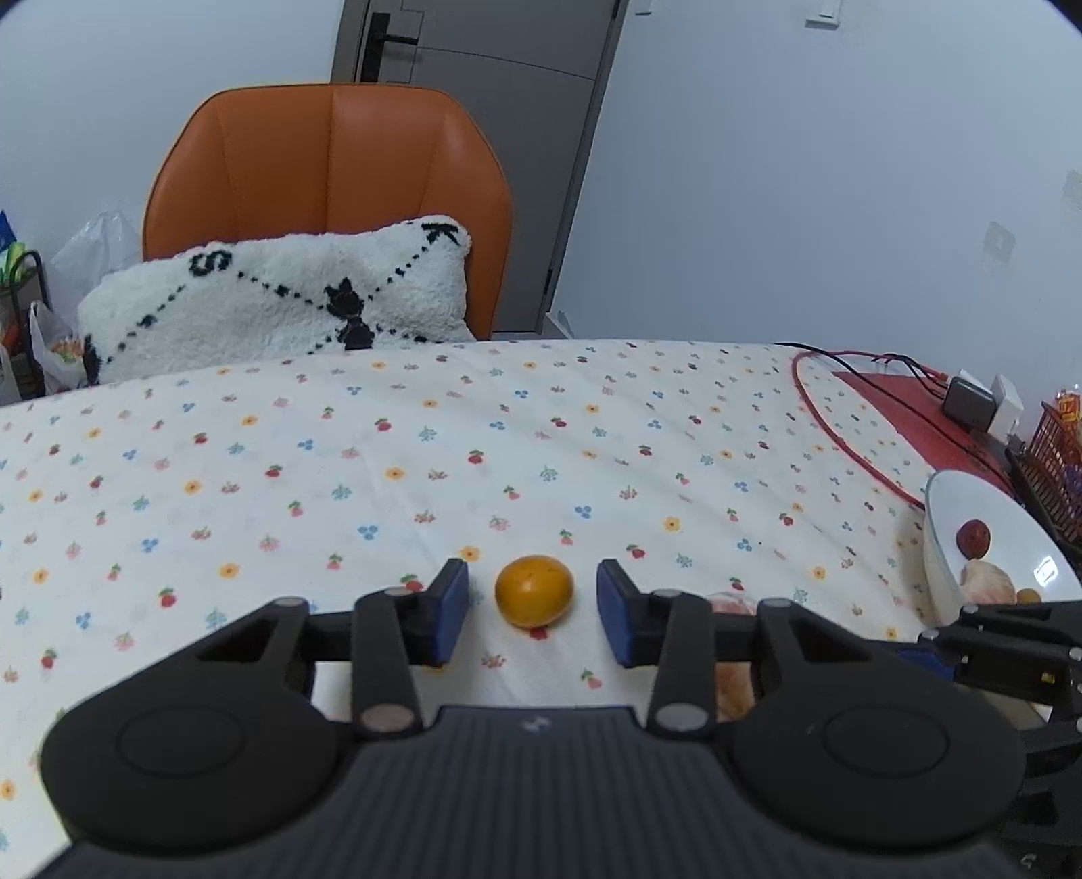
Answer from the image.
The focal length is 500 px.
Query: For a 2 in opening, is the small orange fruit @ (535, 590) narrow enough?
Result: yes
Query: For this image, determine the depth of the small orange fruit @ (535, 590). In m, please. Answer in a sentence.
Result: From the viewpoint of this photo, the small orange fruit @ (535, 590) is 0.154 m away.
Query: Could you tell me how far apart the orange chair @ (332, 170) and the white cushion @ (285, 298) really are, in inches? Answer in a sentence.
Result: The orange chair @ (332, 170) and the white cushion @ (285, 298) sit about 8.8 in from each other.
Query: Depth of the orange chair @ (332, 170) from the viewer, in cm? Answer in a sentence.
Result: Looking through the camera, the orange chair @ (332, 170) is about 55.2 cm away.
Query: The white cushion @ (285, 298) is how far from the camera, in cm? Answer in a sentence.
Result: The camera sees the white cushion @ (285, 298) at a depth of 47.4 cm.
